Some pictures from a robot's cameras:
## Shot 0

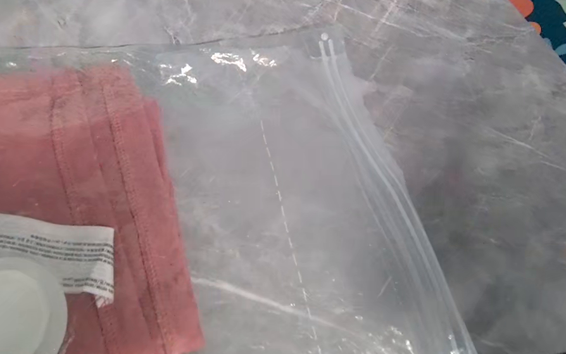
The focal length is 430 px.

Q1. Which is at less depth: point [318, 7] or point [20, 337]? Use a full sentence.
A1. Checking point [318, 7] against point [20, 337], the one with less depth is point [20, 337].

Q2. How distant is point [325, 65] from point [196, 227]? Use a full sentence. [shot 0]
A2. The 3D distance between point [196, 227] and point [325, 65] comes to 0.174 metres.

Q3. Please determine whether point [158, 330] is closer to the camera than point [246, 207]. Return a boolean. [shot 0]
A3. True

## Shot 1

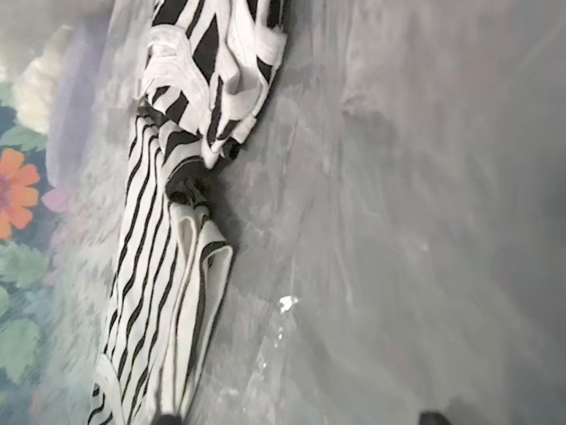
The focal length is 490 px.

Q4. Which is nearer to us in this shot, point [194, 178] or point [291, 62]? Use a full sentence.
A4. Of point [194, 178] and point [291, 62], the shallower in depth is point [291, 62].

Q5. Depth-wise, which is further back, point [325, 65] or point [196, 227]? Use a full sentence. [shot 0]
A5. From the camera's viewpoint, the farther of point [325, 65] and point [196, 227] is point [325, 65].

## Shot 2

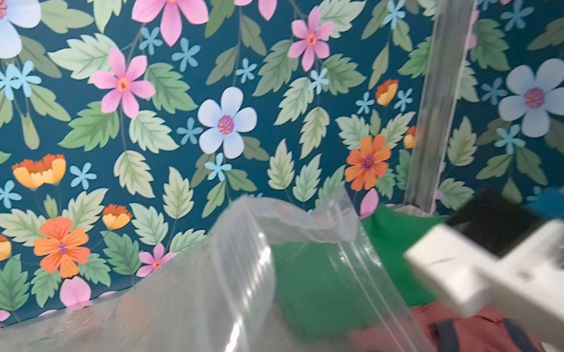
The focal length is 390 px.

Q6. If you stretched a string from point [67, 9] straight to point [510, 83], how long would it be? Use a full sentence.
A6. A string stretched from point [67, 9] to point [510, 83] would measure 0.554 metres.

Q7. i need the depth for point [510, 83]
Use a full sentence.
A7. Along the camera's viewing axis, point [510, 83] is 0.608 metres out.

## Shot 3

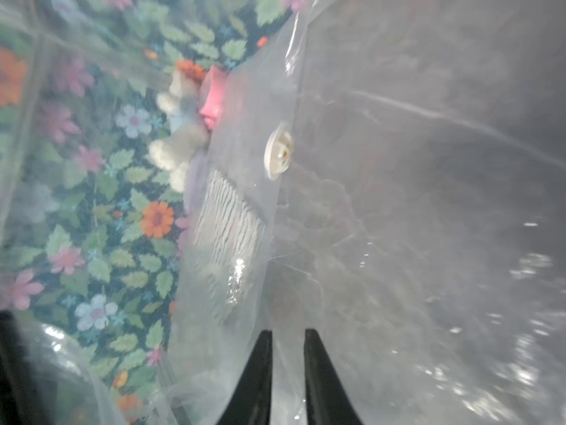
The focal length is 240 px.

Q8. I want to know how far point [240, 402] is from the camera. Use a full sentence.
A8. The camera is separated from point [240, 402] by 0.067 metres.

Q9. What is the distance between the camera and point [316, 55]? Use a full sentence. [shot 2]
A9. Point [316, 55] has a depth from the camera of 0.564 metres.

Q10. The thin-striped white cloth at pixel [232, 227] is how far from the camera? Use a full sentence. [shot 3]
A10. From the look of it, the thin-striped white cloth at pixel [232, 227] is 0.451 metres from the camera.

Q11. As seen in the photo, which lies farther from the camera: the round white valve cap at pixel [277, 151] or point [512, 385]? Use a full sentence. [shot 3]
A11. Of the two, the round white valve cap at pixel [277, 151] and point [512, 385], the farther is the round white valve cap at pixel [277, 151].

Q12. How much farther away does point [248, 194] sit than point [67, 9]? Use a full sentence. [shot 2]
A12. Taking point [67, 9] as the reference, point [248, 194] is farther away by 0.174 metres.

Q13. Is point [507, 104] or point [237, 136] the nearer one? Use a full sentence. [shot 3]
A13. When point [507, 104] and point [237, 136] are compared by distance to the camera, the closer is point [507, 104].

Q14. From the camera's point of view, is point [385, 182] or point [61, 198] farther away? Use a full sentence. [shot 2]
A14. Given point [61, 198] and point [385, 182], the farther one from the lens is point [385, 182].

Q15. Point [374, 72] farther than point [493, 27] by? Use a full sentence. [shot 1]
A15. The camera's distance to point [374, 72] is greater than its distance to point [493, 27] by 0.032 metres.

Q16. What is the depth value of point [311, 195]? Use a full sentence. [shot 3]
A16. From the lens, point [311, 195] is about 0.294 metres away.

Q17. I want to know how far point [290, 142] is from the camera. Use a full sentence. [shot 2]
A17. Along the camera's viewing axis, point [290, 142] is 0.583 metres out.

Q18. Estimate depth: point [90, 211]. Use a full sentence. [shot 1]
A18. The depth of point [90, 211] is 0.435 metres.

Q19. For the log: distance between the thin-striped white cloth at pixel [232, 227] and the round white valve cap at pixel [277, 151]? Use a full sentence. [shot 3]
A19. A straight line from the thin-striped white cloth at pixel [232, 227] to the round white valve cap at pixel [277, 151] would be 0.168 metres long.

